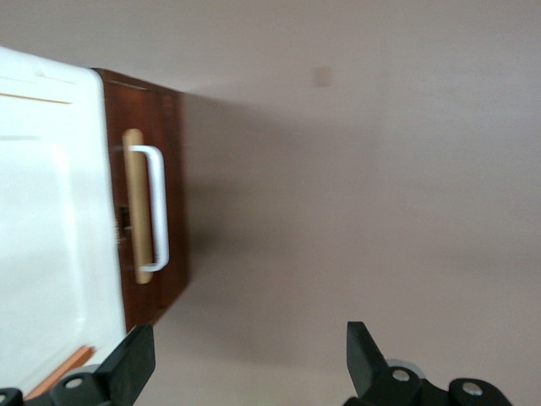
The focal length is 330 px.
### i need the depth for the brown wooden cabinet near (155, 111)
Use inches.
18.2 inches

